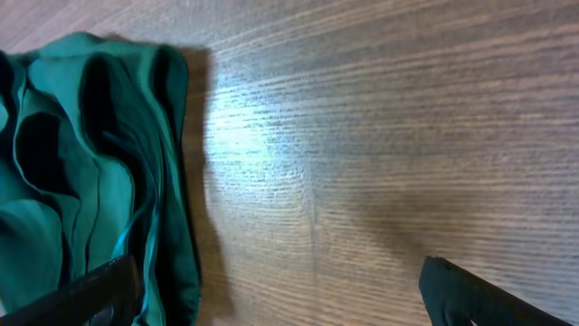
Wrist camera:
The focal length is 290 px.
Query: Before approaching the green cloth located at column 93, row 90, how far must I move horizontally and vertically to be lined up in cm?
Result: 11.4 cm to the left, then 3.9 cm up
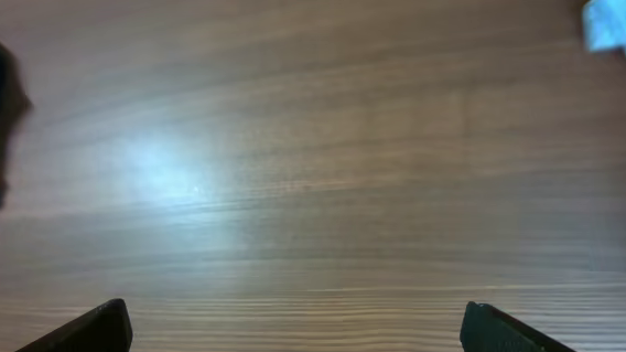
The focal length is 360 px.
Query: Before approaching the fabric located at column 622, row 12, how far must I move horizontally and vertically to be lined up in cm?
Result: 30.9 cm to the right, then 8.2 cm up
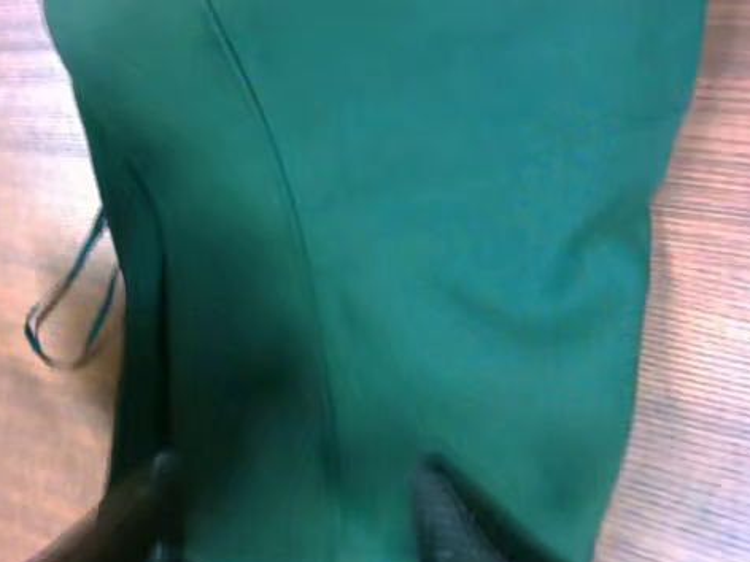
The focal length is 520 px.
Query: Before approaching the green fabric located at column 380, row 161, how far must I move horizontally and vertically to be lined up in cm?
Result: 2.2 cm to the right, then 3.9 cm up
